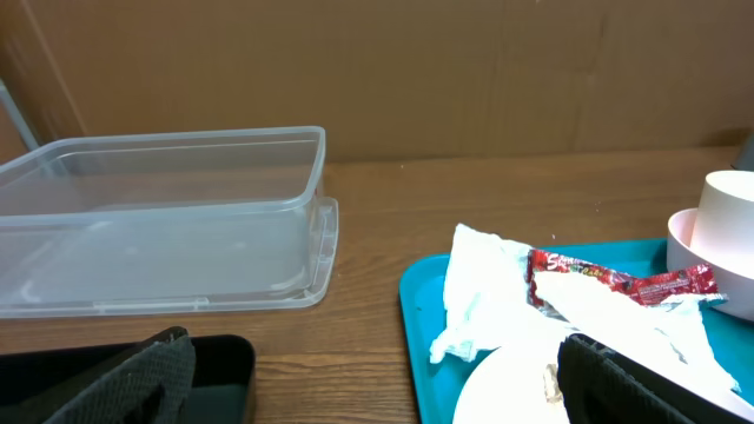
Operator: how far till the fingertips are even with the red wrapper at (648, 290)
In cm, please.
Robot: 16.7
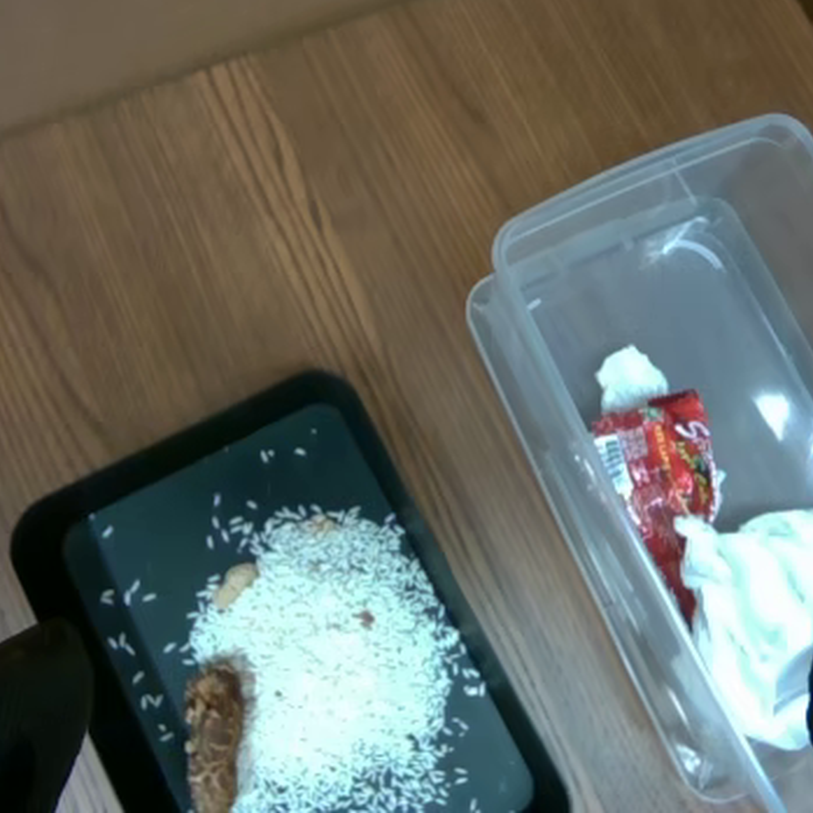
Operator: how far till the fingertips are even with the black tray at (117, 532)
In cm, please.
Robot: 25.9
